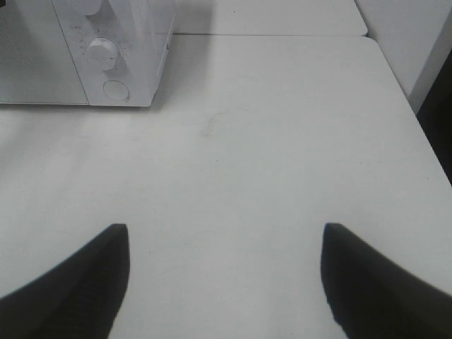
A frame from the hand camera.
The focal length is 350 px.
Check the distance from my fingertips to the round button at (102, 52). approximately 393 millimeters
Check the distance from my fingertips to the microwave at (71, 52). approximately 432 millimeters
